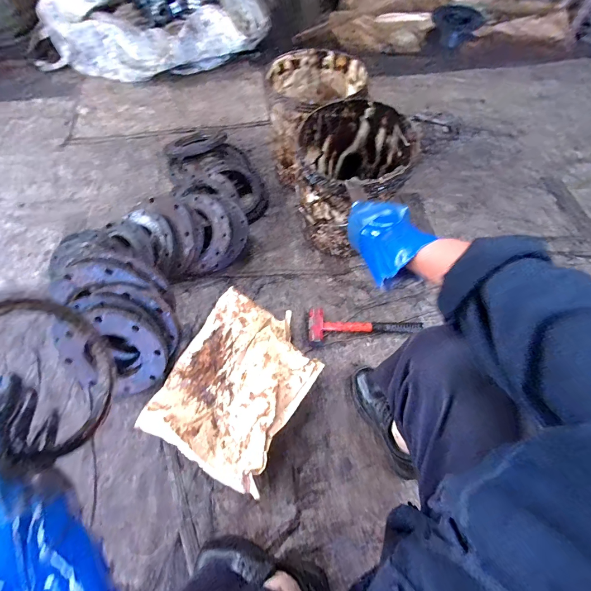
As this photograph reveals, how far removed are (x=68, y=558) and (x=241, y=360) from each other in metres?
0.539

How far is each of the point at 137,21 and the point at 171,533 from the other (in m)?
2.211

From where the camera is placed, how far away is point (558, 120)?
1142 millimetres

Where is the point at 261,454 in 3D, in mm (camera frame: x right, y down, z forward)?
(-73, 338, 682)

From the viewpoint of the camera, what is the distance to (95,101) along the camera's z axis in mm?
1362

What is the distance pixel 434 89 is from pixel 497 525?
152.9cm

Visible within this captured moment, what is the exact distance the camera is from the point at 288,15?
175.3 centimetres

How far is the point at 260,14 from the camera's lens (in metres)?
1.487

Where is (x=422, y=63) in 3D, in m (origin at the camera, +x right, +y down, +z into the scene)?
(0.593, -1.083, 1.498)

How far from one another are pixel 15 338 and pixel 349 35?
5.675 ft

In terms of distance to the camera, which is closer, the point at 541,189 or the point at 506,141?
the point at 541,189

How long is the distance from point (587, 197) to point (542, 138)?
10.94 inches

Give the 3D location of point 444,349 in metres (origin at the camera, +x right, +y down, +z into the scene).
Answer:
(0.180, 0.065, 0.386)

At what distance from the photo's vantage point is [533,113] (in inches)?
46.48

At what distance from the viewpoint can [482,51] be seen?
138.6 centimetres

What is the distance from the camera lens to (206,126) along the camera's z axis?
120.6 cm

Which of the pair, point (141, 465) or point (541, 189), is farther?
point (541, 189)

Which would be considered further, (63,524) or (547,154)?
(547,154)

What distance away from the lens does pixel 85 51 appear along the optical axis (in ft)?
4.728

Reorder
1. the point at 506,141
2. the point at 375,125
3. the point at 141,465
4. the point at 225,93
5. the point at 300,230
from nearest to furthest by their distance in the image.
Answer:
1. the point at 141,465
2. the point at 375,125
3. the point at 300,230
4. the point at 506,141
5. the point at 225,93

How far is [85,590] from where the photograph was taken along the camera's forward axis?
275 mm

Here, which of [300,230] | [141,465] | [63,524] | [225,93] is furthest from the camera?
[225,93]

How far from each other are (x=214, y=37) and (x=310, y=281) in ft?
3.982
